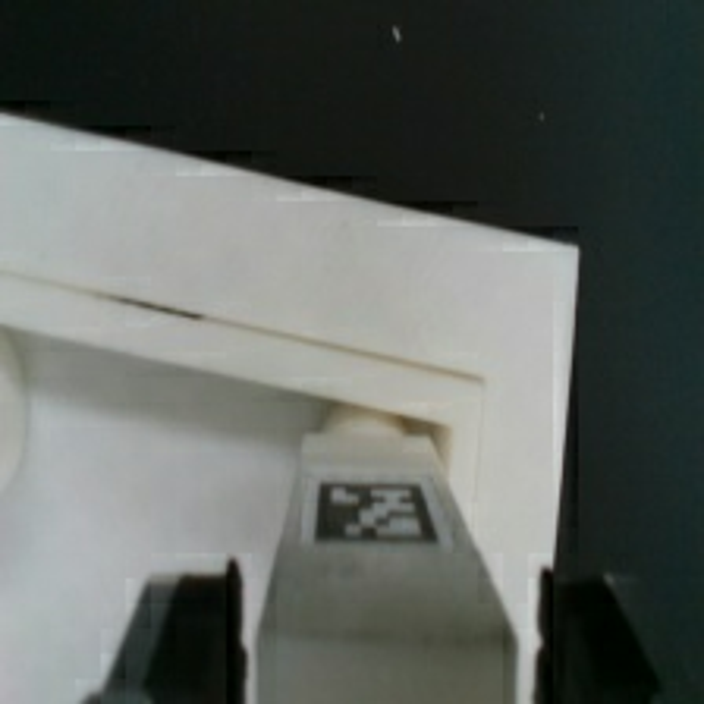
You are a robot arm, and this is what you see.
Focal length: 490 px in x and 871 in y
How far does the white tray at (x=284, y=300) lie from the point of view of this shot?
11.6 cm.

How far does the spot at pixel (x=55, y=39) lie from the point of view of this shot?
14.0 cm.

How far does the spot at pixel (x=642, y=570) lie from the point of view of this shot?
15.2 cm.

How far does the spot at pixel (x=29, y=586) lie from the point of view of this shot?
14.6 cm.

How far does the spot at pixel (x=331, y=174) lie from the point of view of this shot?
14.4 cm.

How far does the spot at pixel (x=601, y=234) lie from the point of view of this shot?
14.6 cm.

In the actual world, the white tray at (x=284, y=300) is how far from the spot at pixel (x=601, y=234)?
9.4 cm.

